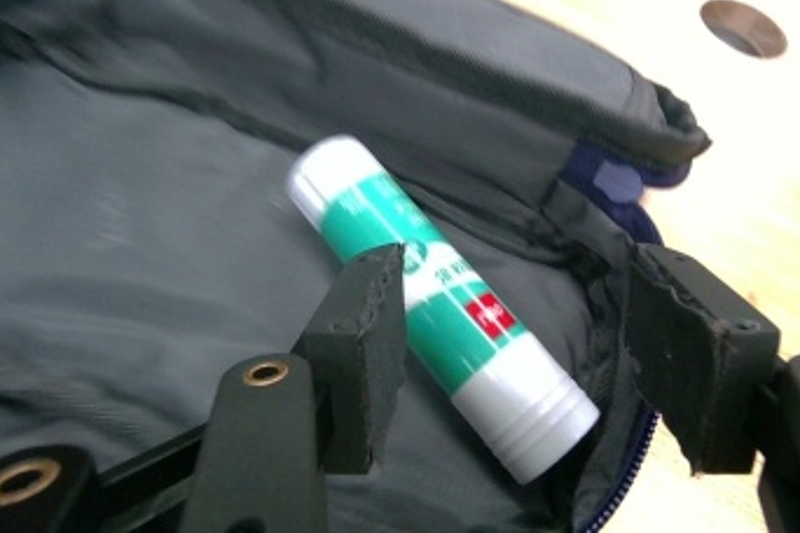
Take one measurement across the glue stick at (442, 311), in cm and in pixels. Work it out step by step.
Actual span ≈ 9.8 cm
Endpoints: (306, 152), (563, 452)
Span in pixels = √((563 - 306)² + (452 - 152)²) = 395 px
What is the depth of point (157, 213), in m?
0.14
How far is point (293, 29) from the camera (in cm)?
14.3
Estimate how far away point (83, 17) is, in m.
0.16
